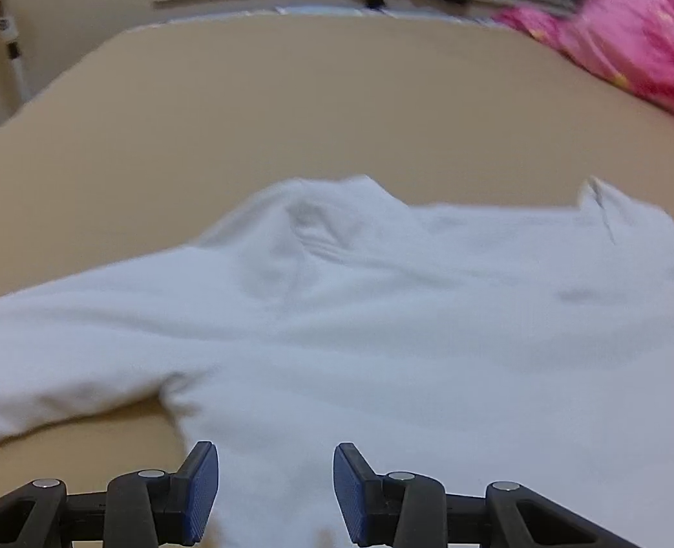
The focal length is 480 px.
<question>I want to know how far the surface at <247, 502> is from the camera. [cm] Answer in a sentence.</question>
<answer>From where the picture was taken, the surface at <247, 502> is about 17.3 cm away.</answer>
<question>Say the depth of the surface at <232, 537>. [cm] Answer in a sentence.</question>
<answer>The surface at <232, 537> lies at roughly 15.9 cm from the camera.</answer>
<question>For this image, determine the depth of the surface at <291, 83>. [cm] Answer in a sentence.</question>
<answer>The z-distance from the camera to the surface at <291, 83> is 60.8 cm.</answer>
